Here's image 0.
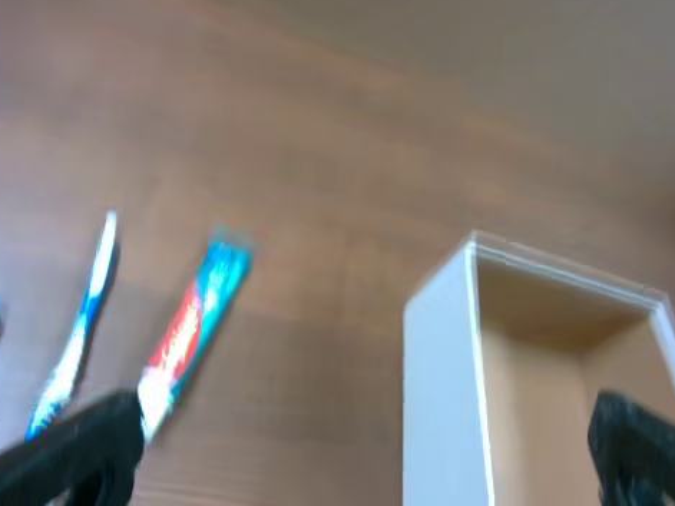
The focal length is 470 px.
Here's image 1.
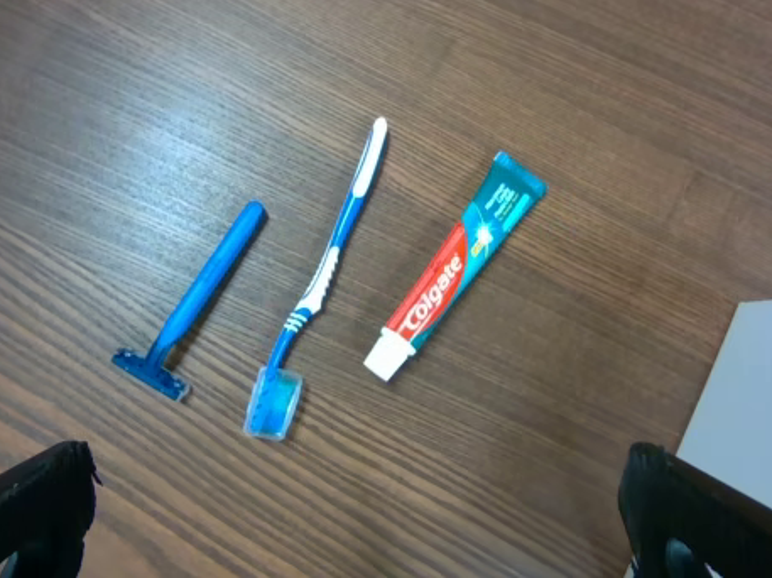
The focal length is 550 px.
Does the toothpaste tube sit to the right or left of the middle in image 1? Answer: right
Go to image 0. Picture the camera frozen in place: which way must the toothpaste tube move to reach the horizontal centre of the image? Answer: right
